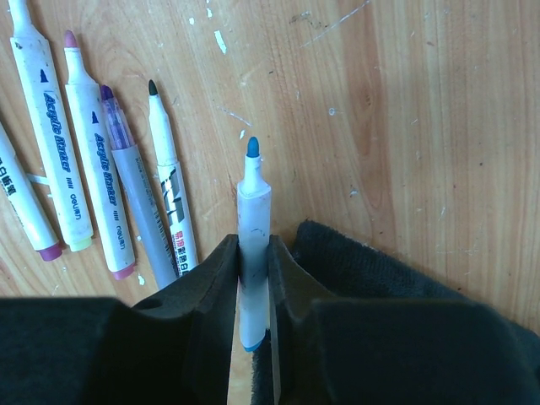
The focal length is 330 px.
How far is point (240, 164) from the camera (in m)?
0.151
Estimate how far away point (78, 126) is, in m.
0.136
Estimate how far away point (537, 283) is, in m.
0.176
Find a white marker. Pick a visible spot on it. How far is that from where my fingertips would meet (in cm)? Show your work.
Where the fingertips would meet: pixel (253, 243), depth ≈ 14.9 cm
White marker: pixel (30, 48), depth ≈ 12.5 cm
Forward = object depth − fingertip depth = 12.5 − 14.9 = -2.4 cm
Right of the fingertips ≈ -8.5 cm
Down from the fingertips ≈ -7.8 cm
Total distance = √(forward² + right² + down²) = √((-2.4)² + (-8.5)² + (-7.8)²) = 11.8 cm
